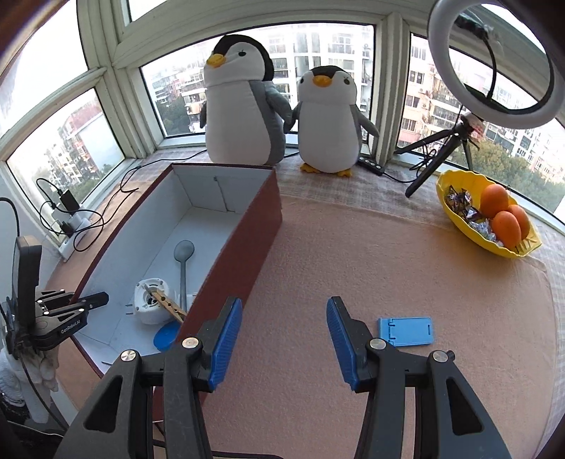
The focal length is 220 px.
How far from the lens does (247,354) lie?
0.751 feet

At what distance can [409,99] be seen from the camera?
12.53 inches

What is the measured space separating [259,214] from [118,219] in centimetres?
39.7

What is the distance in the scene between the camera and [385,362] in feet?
0.211

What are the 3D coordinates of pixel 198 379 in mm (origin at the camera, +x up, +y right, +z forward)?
(-48, -30, 62)

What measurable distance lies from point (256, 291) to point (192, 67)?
57.6cm

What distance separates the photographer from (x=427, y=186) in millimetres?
377

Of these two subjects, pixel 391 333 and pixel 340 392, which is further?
pixel 391 333

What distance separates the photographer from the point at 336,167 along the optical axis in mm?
388

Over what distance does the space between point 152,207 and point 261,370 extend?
0.282 meters

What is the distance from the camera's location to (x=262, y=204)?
0.252 metres

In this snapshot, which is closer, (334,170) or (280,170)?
(334,170)

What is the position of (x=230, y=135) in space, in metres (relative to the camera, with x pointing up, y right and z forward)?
(0.214, -0.103, 0.378)

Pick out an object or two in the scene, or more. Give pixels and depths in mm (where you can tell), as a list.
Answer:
- blue phone stand [406,330]: 219 mm
- box [244,233]: 227 mm
- tripod [494,60]

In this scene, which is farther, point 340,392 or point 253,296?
point 253,296

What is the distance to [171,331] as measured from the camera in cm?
22.3

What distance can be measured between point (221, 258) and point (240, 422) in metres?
0.185

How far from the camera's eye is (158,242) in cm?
32.6
